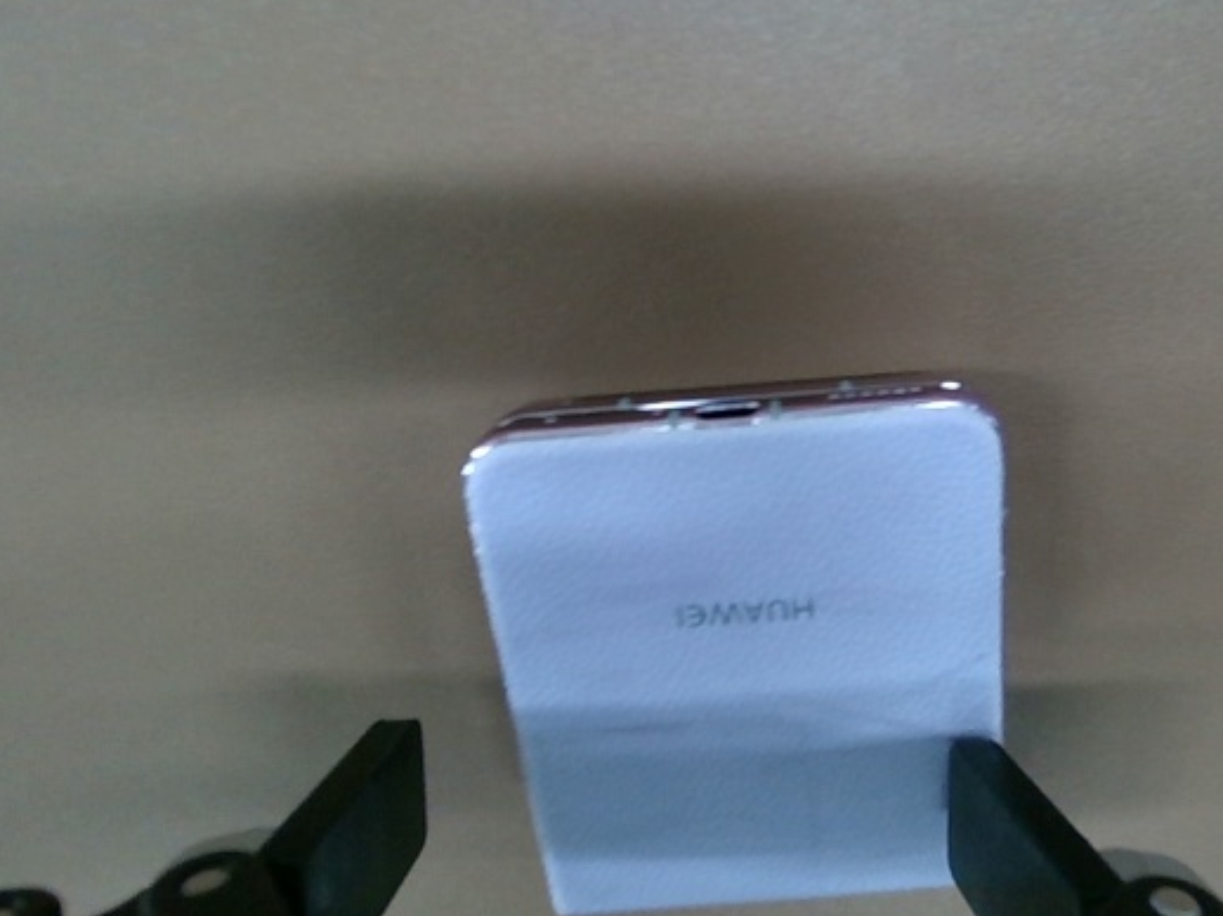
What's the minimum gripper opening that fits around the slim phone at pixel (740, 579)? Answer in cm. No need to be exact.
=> 7 cm.
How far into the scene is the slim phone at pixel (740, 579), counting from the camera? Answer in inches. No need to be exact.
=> 5 in.
